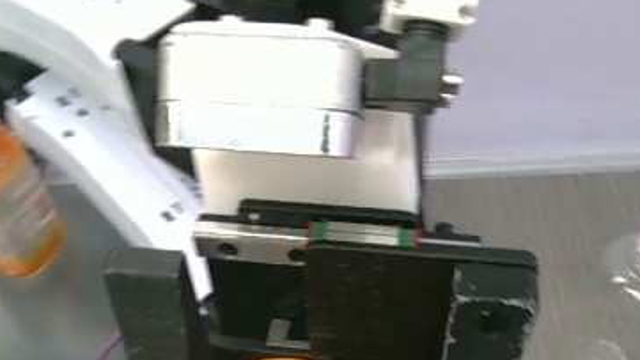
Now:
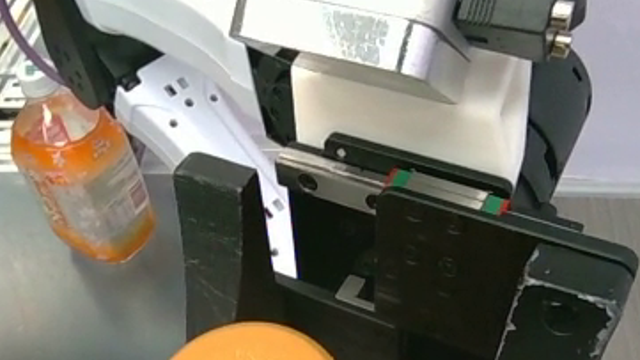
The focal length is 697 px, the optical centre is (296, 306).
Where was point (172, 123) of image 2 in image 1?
[67, 133]
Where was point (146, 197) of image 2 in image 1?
[51, 208]
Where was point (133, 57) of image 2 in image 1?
[21, 72]
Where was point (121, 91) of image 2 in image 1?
[11, 104]
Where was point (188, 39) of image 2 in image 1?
[68, 54]
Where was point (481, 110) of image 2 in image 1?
moved
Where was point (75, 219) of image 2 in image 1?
out of view
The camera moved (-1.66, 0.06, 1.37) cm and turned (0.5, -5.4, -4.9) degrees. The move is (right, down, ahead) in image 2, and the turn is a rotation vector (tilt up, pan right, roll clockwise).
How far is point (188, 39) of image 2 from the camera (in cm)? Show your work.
Same point in image 1: (68, 54)
Lens distortion: small
Corrected for the turn = (68, 54) rotated by (-0.5, 5.4, 4.9) degrees = (160, 52)
Disparity in x = 160 - 188 = -28 px
Pixels from centre = 160 - 296 = -136 px
Depth = (focal length · move right - pixels from centre · move ahead) / disparity = (697 · (-1.66) - (-136) · 1.37) / (-28) = (-1157.02 - (-186.32)) / (-28) = -970.7 / (-28) = 34.7 cm
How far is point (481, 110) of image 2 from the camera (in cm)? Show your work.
Same point in image 1: it moved, so can't triangulate
Depth ≈ 15.1 cm
